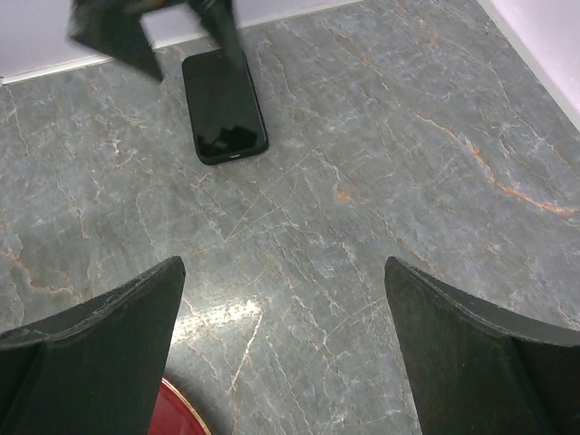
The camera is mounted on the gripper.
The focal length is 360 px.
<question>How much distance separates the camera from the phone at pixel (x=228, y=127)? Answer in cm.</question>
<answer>37.5 cm.</answer>
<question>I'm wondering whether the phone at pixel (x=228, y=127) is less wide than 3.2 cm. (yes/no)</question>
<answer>no</answer>
